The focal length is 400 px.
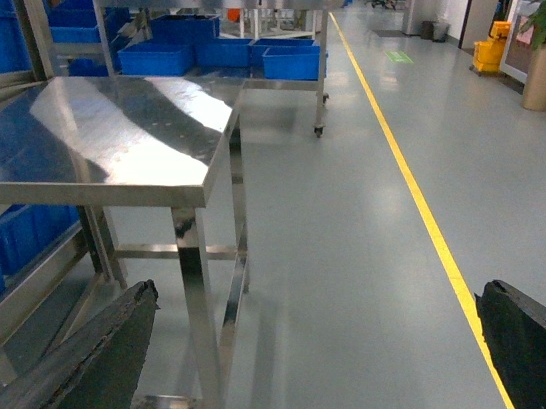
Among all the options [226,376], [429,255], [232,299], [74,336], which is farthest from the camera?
[429,255]

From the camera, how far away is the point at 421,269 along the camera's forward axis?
1.631 m

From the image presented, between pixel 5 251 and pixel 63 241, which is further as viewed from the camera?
pixel 63 241

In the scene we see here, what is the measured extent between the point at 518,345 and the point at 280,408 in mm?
1163

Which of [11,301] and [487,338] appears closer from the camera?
[487,338]

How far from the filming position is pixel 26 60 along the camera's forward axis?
113.3cm

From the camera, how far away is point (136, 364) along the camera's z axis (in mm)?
90

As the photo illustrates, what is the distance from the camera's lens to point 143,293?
0.092 m

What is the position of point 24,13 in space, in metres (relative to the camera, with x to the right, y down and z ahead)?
(-0.634, -0.489, 1.028)

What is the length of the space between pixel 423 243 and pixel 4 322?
1.557 m

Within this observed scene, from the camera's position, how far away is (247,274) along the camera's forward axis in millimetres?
1497

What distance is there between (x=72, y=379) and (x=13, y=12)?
1.309m

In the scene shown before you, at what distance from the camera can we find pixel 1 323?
1048 millimetres

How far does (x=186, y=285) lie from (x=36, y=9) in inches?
34.30

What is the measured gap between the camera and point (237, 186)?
49.20 inches

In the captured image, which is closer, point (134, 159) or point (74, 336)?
point (74, 336)

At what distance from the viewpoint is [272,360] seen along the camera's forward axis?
1.252 metres

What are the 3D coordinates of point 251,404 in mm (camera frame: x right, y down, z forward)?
(-60, 560, 1127)

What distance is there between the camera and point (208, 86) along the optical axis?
1.048m

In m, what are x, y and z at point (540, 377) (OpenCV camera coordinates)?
(0.054, 0.035, 0.080)

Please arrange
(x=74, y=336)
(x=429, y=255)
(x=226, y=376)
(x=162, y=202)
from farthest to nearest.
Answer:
(x=429, y=255) → (x=226, y=376) → (x=162, y=202) → (x=74, y=336)

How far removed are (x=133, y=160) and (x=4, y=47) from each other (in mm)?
701
